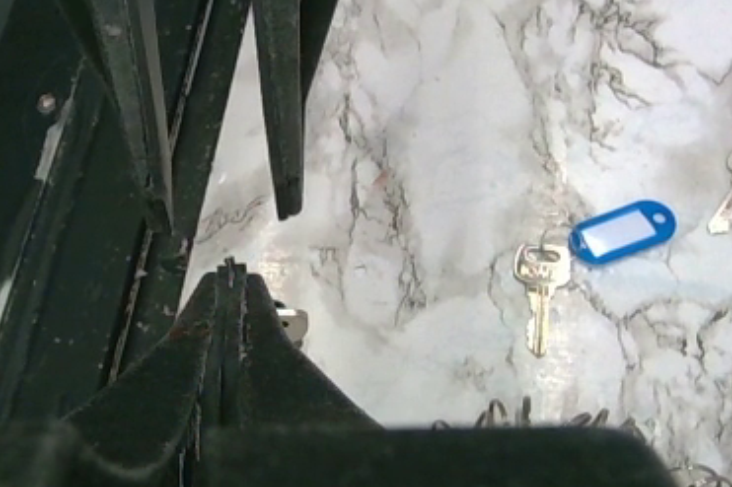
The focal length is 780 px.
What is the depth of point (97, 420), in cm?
8.2
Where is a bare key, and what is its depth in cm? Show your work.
Position in the image: (543, 265)
Opposite edges: (543, 245), (543, 355)
Size in the image = 355 − 245 = 110 px
True size ≈ 5.1 cm
Distance = focal length × true size ÷ size in the image = 780 × 5.1 ÷ 110 = 36.2 cm
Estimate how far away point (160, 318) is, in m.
0.384
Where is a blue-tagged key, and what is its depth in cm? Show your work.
Position in the image: (640, 225)
Opposite edges: (571, 249), (674, 215)
Size in the image = √((674 − 571)² + (249 − 215)²) = 108 px
True size ≈ 4.9 cm
Distance = focal length × true size ÷ size in the image = 780 × 4.9 ÷ 108 = 35.4 cm
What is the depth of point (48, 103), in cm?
45.2
